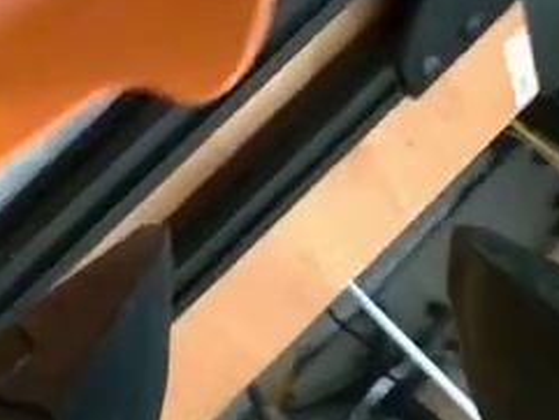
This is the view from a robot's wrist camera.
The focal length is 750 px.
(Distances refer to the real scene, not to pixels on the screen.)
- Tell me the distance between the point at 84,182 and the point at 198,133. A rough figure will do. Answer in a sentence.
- The direct distance between the point at 84,182 and the point at 198,133 works out to 4 centimetres.
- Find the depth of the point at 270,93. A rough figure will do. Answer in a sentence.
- In camera coordinates, the point at 270,93 has a depth of 25 centimetres.
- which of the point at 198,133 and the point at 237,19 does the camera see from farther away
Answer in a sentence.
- Of the point at 198,133 and the point at 237,19, the camera is farther from the point at 198,133.
